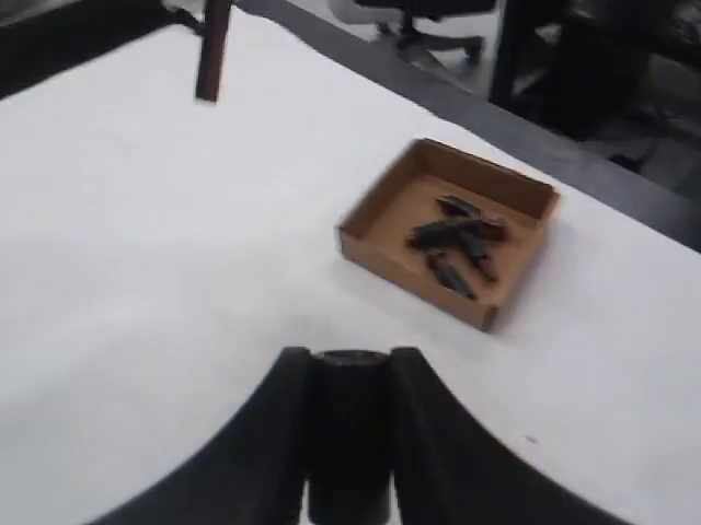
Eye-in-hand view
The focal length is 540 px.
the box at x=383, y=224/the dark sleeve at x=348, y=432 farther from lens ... the box
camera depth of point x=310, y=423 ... 0.109m
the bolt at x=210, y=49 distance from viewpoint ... 0.254m
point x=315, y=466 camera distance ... 0.105m
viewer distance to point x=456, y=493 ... 0.066m
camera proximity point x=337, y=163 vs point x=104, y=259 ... point x=104, y=259
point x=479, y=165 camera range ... 0.539m
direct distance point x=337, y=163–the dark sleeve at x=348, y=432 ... 0.509m
